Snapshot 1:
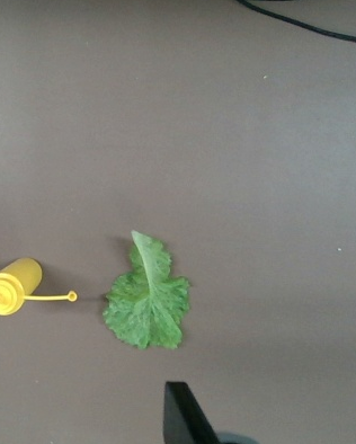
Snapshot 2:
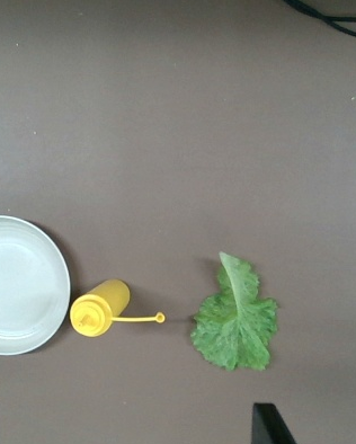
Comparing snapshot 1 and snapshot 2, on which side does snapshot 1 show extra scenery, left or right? right
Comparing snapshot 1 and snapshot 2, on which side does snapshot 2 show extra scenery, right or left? left
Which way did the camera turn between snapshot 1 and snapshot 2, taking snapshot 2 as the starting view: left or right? right
